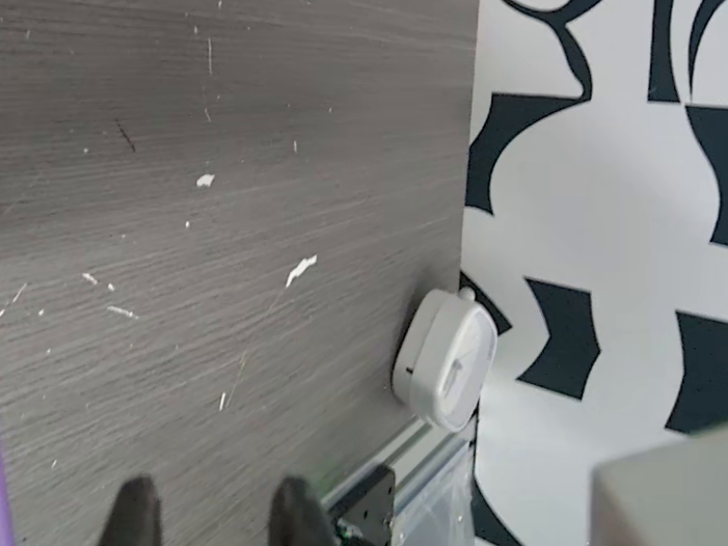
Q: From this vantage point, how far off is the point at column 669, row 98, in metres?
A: 0.651 m.
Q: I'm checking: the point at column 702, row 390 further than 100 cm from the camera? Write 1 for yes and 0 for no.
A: 0
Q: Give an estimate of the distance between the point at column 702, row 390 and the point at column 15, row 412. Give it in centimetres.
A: 59.0 cm.
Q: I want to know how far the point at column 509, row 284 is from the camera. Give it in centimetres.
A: 74.2 cm.
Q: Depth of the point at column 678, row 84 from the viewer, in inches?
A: 25.4 in.
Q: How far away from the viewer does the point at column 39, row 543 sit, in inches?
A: 11.2 in.
